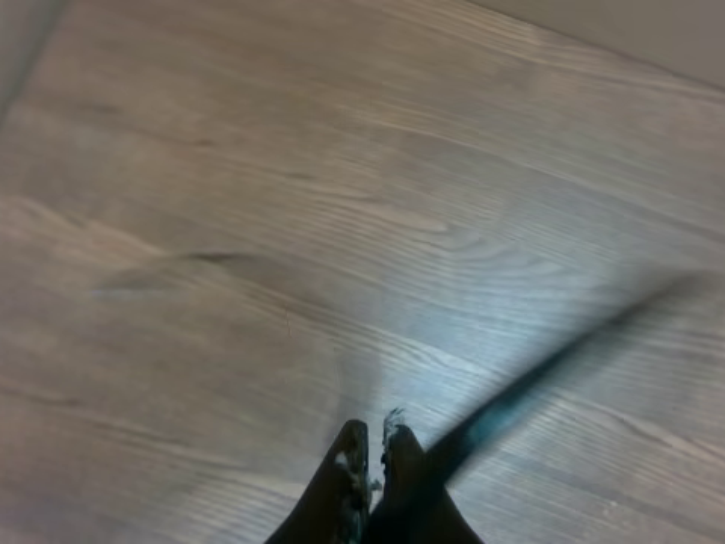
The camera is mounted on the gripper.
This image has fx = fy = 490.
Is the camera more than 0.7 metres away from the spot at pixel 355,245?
no
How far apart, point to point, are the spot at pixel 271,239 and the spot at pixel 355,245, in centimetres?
8.5 centimetres
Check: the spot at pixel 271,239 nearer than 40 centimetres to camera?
no
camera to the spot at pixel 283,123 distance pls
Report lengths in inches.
20.5 inches
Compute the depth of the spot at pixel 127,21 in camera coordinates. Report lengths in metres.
0.544 metres
